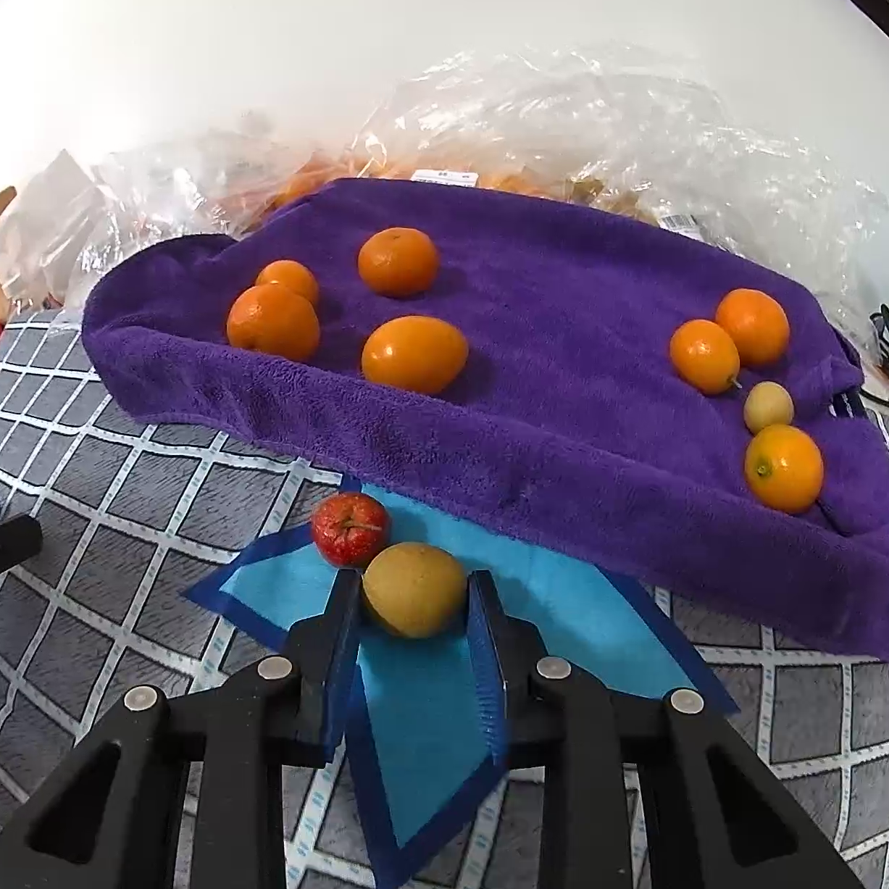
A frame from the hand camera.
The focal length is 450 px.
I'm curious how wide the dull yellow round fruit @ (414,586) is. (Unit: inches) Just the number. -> 1.0
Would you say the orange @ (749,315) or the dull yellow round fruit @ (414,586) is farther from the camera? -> orange
